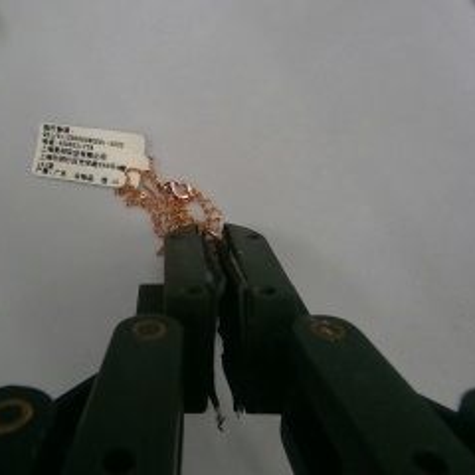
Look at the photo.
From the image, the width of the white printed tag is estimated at 15 millimeters.
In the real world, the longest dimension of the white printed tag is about 30 millimeters.
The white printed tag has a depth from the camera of 117 millimeters.
